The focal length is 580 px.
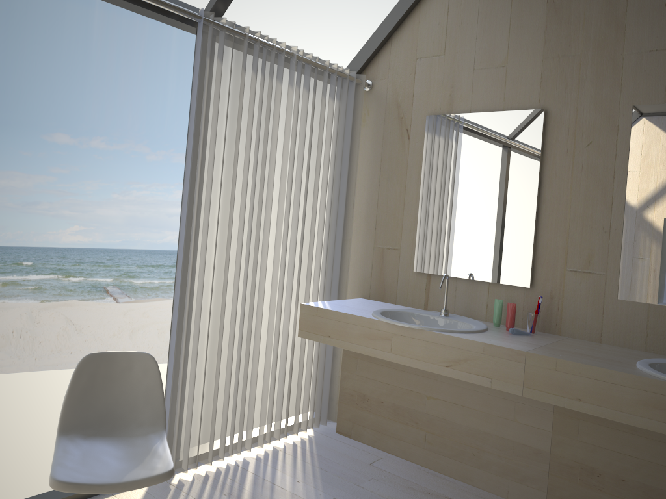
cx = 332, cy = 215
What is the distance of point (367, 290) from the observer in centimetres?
341

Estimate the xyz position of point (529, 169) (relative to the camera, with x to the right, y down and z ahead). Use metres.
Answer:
(0.96, -0.22, 2.81)

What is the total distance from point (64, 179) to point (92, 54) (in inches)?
104

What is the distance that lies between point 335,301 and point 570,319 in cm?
121

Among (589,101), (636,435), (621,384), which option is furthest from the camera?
(589,101)

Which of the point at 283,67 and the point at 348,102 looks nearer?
the point at 283,67

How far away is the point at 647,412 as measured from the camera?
6.50 feet

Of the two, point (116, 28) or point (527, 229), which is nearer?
point (527, 229)

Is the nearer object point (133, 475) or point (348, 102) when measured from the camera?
point (133, 475)

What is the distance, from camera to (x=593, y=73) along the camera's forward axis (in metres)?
2.67

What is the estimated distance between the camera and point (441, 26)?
10.5 ft

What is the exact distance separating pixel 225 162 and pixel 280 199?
1.22ft

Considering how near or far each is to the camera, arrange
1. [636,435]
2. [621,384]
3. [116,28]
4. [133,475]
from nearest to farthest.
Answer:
[133,475] → [621,384] → [636,435] → [116,28]

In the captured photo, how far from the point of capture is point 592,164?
8.69 ft

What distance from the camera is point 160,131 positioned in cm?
1273

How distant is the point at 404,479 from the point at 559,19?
2.35m

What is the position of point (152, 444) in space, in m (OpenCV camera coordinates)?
(-0.63, 0.80, 2.00)

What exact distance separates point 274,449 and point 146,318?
1048 centimetres

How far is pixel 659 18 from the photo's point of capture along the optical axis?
8.24 feet

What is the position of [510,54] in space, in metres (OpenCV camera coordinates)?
(0.91, -0.82, 2.93)

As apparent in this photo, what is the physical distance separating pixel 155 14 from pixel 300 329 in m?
1.67

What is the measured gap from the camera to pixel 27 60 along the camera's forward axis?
37.0ft

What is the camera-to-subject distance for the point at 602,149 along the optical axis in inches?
103
